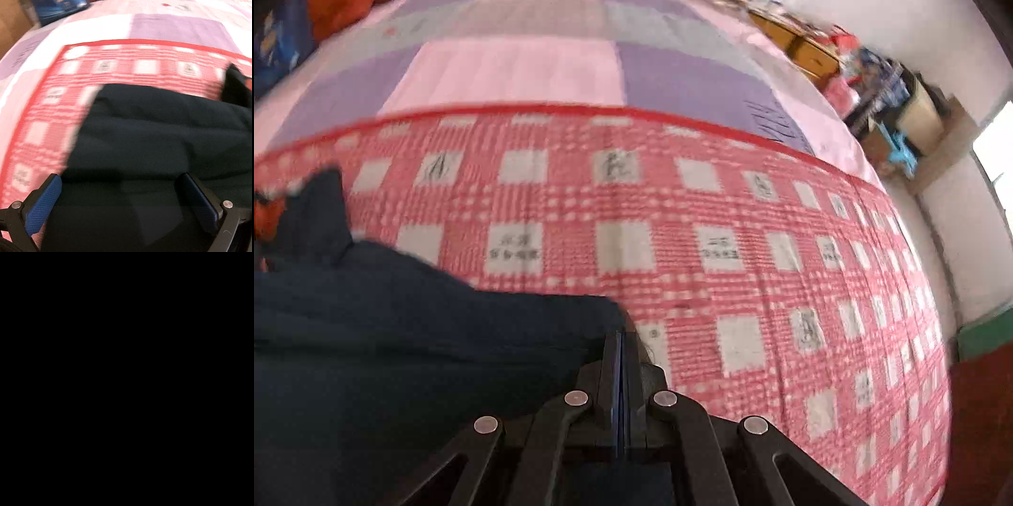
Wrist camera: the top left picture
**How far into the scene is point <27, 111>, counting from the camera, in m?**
0.157

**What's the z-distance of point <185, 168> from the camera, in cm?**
10.0

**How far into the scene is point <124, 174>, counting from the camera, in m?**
0.098

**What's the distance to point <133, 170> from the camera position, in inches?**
3.9

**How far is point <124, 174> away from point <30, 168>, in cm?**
12.6

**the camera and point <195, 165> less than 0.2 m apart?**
Yes.

